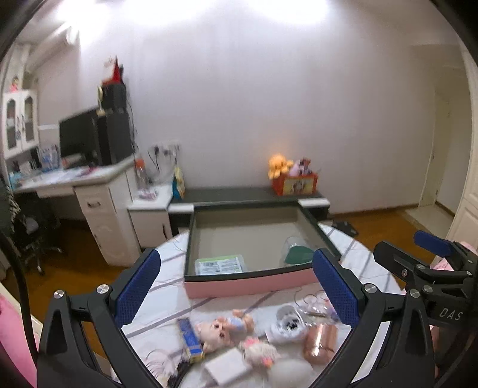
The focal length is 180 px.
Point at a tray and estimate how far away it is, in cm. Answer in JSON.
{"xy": [248, 285], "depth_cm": 26.3}
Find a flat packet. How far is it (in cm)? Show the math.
Location: (220, 265)
Endpoints: (194, 267), (244, 263)
Apparent size = √((244 - 194)² + (267 - 263)²) = 50 px
Actual size ≈ 8.5 cm
Depth = focal length × actual size / apparent size = 180 × 8.5 / 50 = 30.6 cm
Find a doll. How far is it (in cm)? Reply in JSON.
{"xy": [223, 328], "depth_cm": 19.3}
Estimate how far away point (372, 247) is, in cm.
125.4
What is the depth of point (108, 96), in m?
0.855
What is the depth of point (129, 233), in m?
1.093
